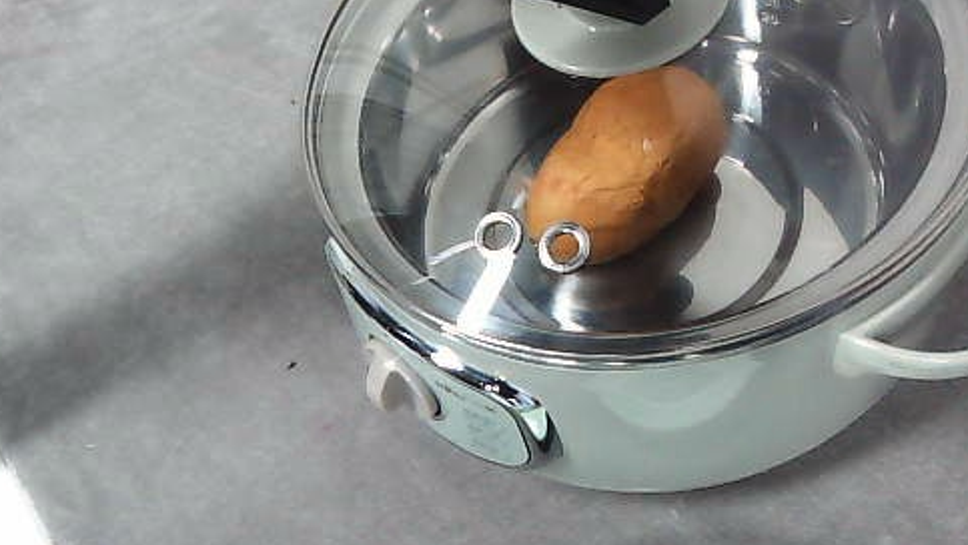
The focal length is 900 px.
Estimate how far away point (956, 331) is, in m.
0.39
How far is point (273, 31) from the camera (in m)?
0.58
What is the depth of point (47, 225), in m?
0.56
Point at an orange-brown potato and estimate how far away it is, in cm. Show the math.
Location: (628, 159)
Opposite edges: (570, 126), (677, 218)
Apparent size = sqrt((677 - 570)**2 + (218 - 126)**2) = 141 px
Actual size ~ 5.8 cm
Distance = focal length * actual size / apparent size = 900 * 5.8 / 141 = 37.0 cm
